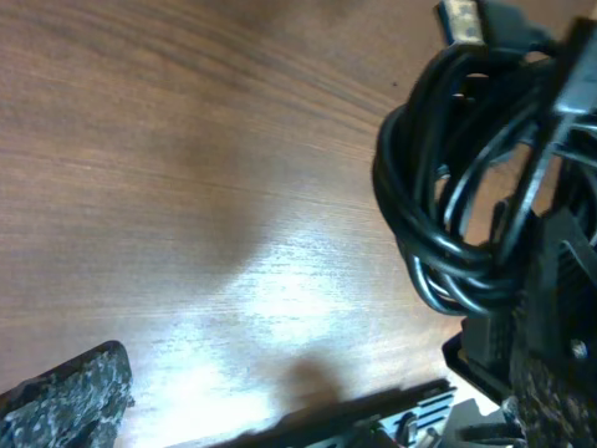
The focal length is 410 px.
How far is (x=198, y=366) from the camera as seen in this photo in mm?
341

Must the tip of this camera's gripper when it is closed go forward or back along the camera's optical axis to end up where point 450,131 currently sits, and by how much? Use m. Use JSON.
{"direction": "forward", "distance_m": 0.049}

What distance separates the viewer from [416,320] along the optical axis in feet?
1.631

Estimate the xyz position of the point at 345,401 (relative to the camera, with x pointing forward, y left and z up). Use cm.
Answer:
(47.2, -5.6, -20.9)

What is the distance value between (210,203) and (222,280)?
65 millimetres

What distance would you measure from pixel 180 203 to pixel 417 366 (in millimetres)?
406

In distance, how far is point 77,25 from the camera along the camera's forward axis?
0.223 metres

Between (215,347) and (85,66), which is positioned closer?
(85,66)

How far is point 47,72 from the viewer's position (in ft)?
0.732

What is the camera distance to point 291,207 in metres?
0.337

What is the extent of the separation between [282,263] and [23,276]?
0.181 m

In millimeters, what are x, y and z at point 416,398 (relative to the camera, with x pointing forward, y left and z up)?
(538, -161, -239)

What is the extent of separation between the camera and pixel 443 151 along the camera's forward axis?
0.468ft

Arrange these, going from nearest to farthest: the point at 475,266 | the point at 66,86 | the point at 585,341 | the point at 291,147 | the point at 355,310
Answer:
the point at 475,266
the point at 585,341
the point at 66,86
the point at 291,147
the point at 355,310

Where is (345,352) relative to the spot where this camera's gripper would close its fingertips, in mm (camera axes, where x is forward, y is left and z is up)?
(346, -45, -108)

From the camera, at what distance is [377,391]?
19.78 inches

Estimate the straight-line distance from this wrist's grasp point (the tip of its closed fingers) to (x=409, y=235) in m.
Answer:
0.062

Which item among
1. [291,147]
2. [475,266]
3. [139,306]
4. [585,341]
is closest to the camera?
[475,266]

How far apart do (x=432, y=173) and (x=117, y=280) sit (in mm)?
226

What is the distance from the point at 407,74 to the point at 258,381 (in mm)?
315

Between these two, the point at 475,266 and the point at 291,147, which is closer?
the point at 475,266

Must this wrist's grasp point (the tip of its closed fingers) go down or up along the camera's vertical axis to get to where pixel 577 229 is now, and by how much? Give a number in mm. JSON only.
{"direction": "up", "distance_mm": 32}

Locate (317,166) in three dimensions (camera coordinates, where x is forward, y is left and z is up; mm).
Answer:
(337, -17, 48)

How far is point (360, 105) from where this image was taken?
0.339 metres

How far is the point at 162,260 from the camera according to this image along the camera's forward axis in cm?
29.3

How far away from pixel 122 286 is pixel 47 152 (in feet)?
0.321

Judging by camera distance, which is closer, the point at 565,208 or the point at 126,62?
the point at 565,208
